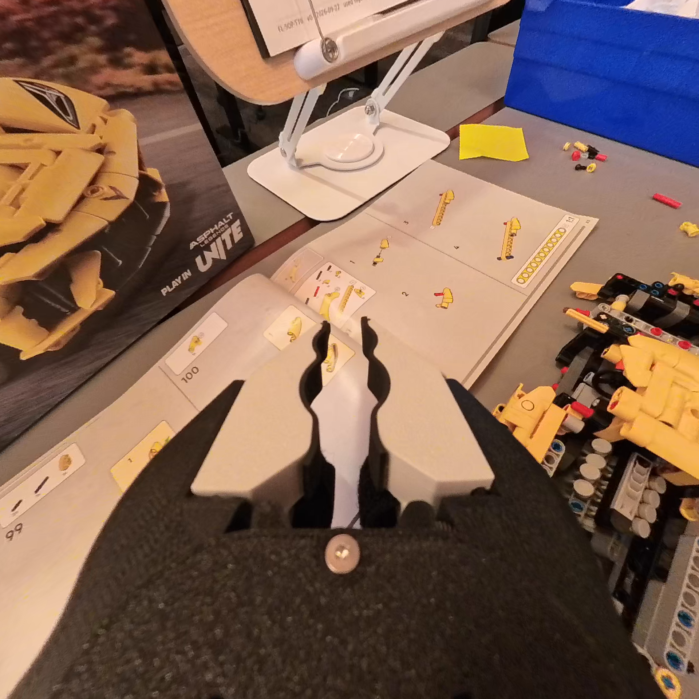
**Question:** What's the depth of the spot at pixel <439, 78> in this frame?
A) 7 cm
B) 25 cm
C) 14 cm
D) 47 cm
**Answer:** D

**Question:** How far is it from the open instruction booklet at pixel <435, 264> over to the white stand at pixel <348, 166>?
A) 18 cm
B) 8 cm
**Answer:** A

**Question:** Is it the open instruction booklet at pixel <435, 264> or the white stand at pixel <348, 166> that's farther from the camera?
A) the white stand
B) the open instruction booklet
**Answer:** A

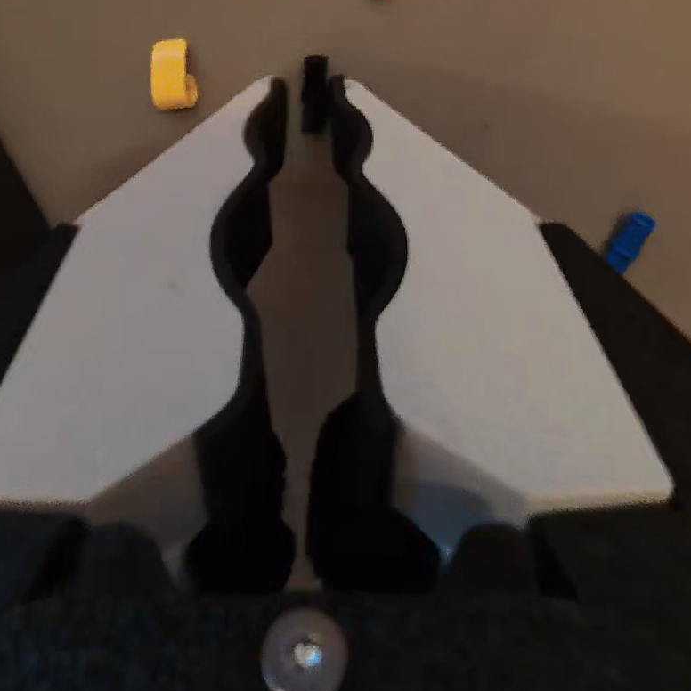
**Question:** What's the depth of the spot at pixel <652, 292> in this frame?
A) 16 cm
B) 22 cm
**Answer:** A

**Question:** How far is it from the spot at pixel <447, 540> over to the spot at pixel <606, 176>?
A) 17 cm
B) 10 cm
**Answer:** B

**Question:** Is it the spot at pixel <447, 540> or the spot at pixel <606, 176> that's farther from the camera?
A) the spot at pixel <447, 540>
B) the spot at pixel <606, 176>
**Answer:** B

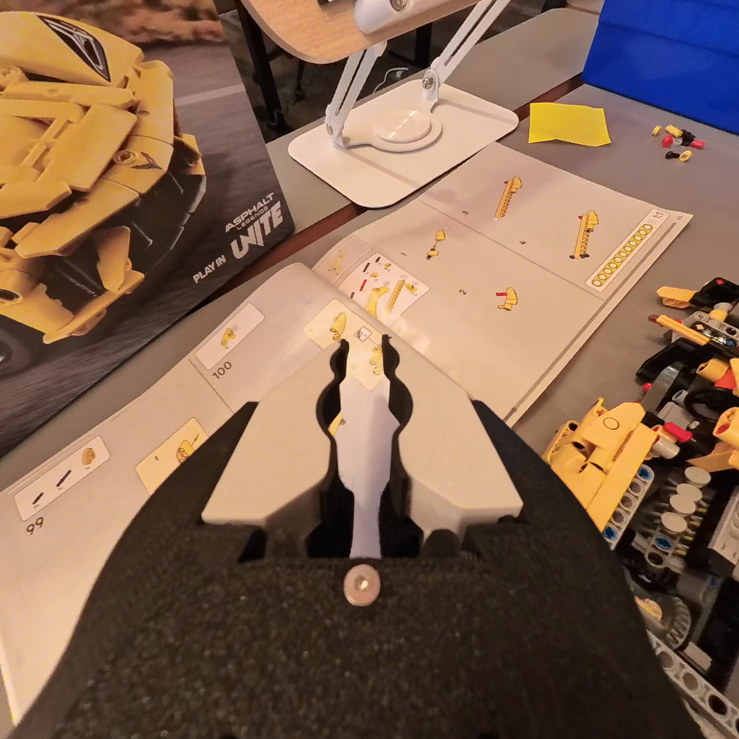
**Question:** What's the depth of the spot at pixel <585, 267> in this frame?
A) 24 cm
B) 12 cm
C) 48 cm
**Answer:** A

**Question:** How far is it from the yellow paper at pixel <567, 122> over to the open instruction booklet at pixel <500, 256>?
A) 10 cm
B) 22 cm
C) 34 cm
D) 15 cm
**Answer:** B

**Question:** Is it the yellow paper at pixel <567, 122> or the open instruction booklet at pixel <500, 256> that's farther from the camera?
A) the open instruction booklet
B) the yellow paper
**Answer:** B

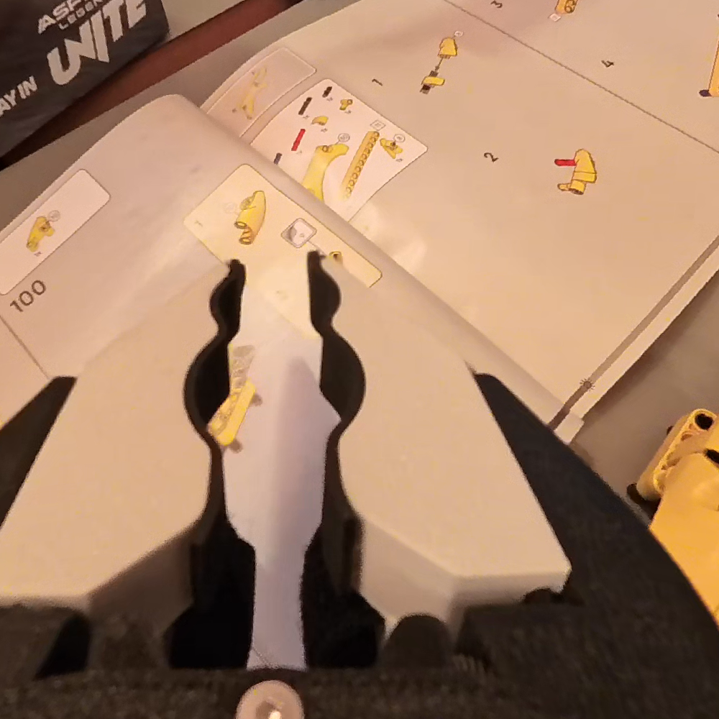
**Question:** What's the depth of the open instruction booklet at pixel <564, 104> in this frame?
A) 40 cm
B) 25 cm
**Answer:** B

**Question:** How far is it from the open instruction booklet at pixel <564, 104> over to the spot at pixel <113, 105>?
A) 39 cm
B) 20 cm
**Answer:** B

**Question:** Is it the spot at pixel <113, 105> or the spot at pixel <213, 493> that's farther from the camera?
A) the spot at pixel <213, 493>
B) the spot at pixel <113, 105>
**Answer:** B

